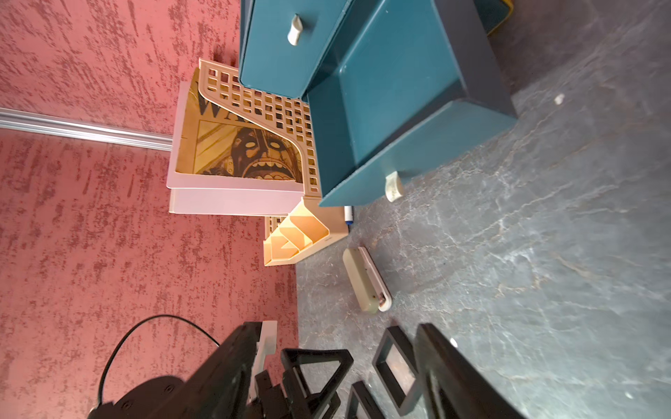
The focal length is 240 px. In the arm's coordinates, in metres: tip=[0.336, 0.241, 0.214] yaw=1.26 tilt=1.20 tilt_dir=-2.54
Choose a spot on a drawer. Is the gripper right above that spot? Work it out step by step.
Drawer: at (278, 66)
Spot straight below the gripper: (565, 294)
Offset right in the image ≈ -0.148 m
Offset up in the image ≈ 0.217 m
Image right, in the arm's axes = (cos(yaw), sin(yaw)) = (cos(1.26), sin(1.26)) = (0.306, 0.952)
Image up, in the arm's axes = (-sin(yaw), cos(yaw)) = (-0.952, 0.306)
Move = offset right · image right + offset up · image up = -0.148 · (0.306, 0.952) + 0.217 · (-0.952, 0.306) = (-0.252, -0.074) m
Target = tip + move = (0.336, 0.241) + (-0.252, -0.074) = (0.084, 0.167) m
Distance to move = √((-0.252)² + (-0.074)²) = 0.263 m
Lined up (within 0.02 m)? 0.263 ≥ 0.02, so no
